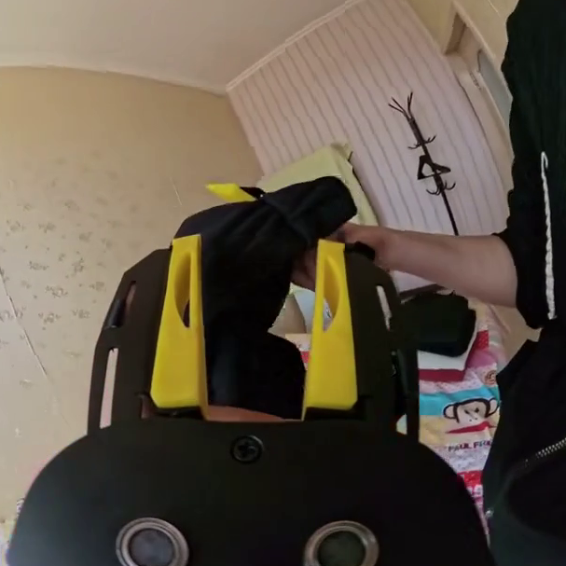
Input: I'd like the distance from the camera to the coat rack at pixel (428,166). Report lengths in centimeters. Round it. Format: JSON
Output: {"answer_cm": 172}
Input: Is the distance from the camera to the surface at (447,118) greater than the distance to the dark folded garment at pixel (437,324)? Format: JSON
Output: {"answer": true}
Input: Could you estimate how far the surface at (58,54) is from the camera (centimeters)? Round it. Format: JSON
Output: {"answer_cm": 79}
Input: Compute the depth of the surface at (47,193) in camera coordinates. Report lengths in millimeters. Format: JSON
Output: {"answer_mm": 897}
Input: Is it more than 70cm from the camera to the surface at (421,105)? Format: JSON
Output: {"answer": true}
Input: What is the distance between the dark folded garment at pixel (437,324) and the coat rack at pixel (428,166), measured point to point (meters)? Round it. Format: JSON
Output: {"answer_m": 1.55}
